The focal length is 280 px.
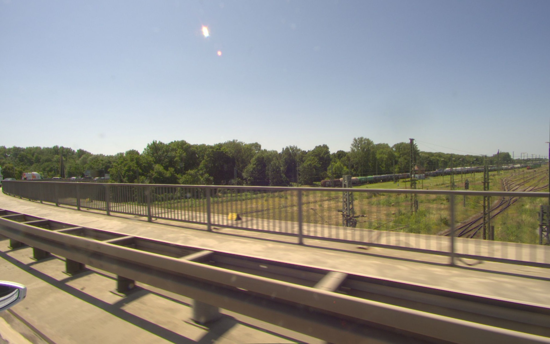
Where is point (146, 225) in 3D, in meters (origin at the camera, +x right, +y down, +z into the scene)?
(-3.28, 1.18, 7.13)

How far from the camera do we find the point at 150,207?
25.2 ft

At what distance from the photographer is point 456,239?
37.3 meters

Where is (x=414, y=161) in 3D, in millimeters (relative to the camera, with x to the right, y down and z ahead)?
(25833, -2822, 52057)

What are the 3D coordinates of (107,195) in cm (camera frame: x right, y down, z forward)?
(-539, 55, 903)

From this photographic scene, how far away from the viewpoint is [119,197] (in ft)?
28.3

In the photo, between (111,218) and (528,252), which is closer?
(111,218)

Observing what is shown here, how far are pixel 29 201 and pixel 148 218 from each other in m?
10.3

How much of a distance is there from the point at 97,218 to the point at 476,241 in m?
42.0

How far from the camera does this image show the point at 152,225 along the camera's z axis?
7.13 m

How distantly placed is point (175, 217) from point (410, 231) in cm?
3837

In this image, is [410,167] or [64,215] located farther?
[410,167]

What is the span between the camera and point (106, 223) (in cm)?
759

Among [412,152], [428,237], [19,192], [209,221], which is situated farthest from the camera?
[412,152]

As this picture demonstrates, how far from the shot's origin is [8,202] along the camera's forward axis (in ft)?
43.7

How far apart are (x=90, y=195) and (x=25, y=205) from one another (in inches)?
189

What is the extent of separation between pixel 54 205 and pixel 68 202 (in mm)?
1287

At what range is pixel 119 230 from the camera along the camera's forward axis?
21.8 feet

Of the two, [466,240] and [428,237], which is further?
[428,237]

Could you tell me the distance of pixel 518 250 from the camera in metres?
31.5

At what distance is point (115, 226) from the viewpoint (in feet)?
23.4

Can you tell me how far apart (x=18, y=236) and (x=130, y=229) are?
2368 millimetres

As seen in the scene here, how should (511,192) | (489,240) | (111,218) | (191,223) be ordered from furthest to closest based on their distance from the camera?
(489,240), (111,218), (191,223), (511,192)
